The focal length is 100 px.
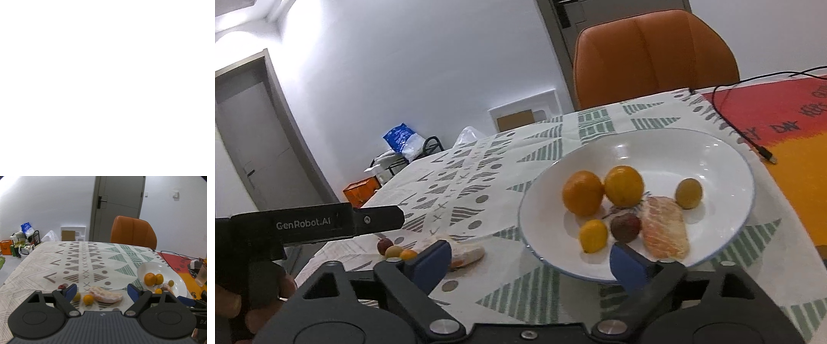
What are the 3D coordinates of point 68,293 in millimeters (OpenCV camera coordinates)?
(-41, 38, 109)

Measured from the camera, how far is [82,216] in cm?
151.1

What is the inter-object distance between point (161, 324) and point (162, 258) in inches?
20.37

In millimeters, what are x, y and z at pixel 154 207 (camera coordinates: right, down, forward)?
(792, -826, 1127)

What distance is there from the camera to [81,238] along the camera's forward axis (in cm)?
168.8

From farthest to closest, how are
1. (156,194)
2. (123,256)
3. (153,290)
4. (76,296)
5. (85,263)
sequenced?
(156,194)
(123,256)
(85,263)
(153,290)
(76,296)

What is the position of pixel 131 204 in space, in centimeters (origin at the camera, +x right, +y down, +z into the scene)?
(53.0, -105.9, 146.4)

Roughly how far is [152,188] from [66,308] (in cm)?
181.4

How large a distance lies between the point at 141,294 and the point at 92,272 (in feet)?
0.73

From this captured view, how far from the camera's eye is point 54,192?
1175 mm

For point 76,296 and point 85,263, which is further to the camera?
point 85,263

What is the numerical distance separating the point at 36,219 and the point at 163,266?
2.00 meters

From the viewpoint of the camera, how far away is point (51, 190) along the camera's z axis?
1.14 m

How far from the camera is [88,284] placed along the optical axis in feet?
0.90

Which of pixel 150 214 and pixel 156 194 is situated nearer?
pixel 156 194

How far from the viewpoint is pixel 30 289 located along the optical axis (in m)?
0.21

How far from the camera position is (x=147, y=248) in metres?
0.58

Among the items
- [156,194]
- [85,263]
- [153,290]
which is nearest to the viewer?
[153,290]

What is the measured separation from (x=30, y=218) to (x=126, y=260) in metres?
1.95

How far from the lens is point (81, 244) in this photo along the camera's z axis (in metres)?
0.50

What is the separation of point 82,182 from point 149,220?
1286 mm

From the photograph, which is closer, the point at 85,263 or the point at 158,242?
the point at 85,263

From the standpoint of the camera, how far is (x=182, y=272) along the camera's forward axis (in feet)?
1.32
